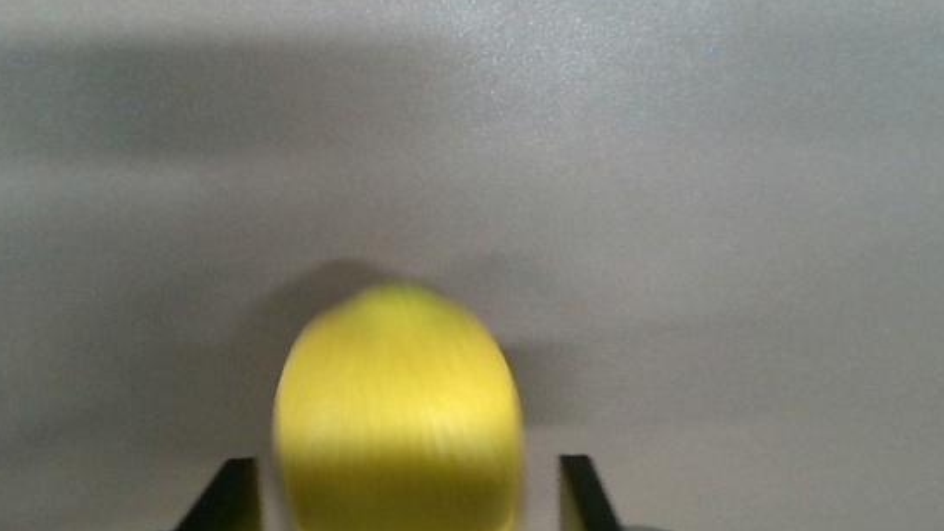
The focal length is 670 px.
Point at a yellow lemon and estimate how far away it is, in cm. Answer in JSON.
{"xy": [398, 421], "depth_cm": 15.6}
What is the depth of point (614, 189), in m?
0.188
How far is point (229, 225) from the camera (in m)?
0.180
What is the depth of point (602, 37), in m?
0.177
